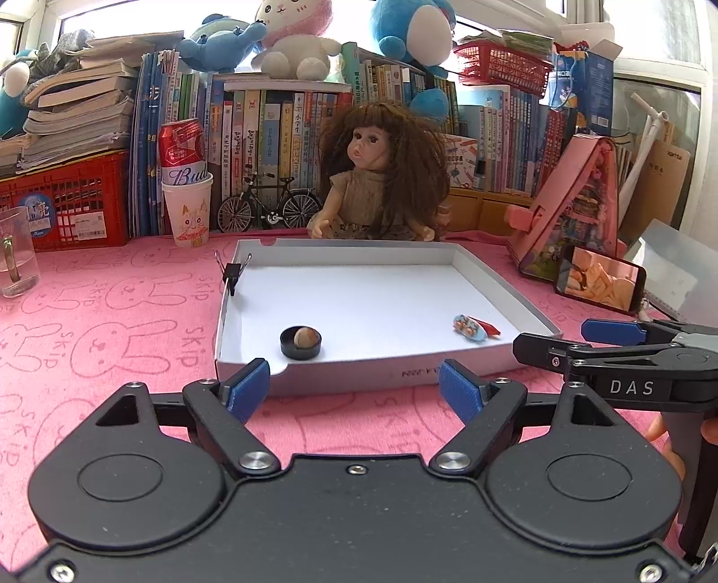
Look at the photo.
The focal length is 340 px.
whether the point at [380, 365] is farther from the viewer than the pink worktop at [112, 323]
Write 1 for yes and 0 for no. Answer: 0
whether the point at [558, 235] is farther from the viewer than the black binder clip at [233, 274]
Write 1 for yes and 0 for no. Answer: 1
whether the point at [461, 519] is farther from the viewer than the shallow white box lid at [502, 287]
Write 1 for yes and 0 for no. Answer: 0
